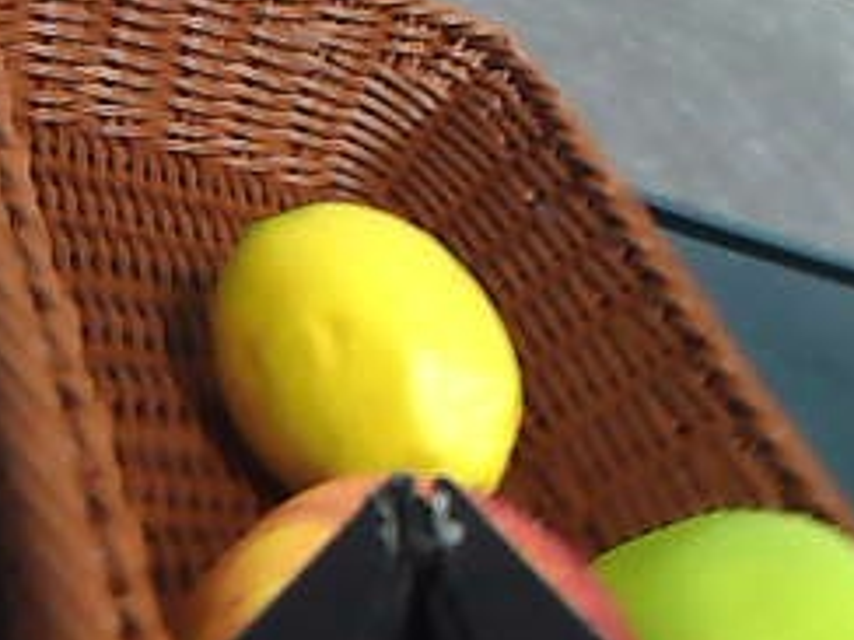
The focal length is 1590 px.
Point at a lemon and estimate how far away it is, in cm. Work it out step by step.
Position in the image: (365, 358)
Opposite edges: (214, 344), (511, 349)
Size in pixels = sqrt((511 - 214)^2 + (349 - 344)^2) = 297 px
Real size ≈ 6.0 cm
Distance from the camera = focal length * real size / size in pixels = 1590 * 6.0 / 297 = 32.1 cm
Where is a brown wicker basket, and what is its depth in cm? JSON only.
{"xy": [148, 71], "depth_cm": 41.2}
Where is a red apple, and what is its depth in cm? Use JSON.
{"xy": [208, 613], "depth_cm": 22.7}
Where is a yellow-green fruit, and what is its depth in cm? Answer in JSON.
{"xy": [778, 627], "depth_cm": 26.4}
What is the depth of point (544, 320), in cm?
40.9
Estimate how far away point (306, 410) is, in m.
0.305
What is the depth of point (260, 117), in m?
0.433
